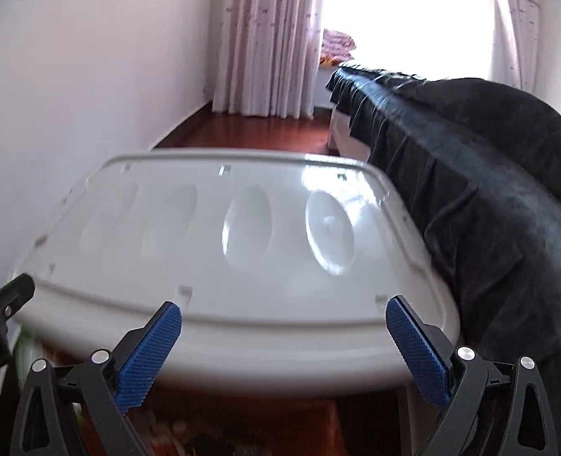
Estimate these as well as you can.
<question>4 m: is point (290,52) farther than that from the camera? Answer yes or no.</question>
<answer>No</answer>
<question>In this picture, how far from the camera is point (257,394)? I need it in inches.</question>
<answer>7.8 in</answer>
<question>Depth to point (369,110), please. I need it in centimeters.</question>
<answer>65.7 cm</answer>
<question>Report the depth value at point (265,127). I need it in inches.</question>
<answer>68.0 in</answer>
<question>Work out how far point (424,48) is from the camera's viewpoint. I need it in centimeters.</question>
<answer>169.8 cm</answer>
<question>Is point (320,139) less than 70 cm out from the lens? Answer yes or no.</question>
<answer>No</answer>
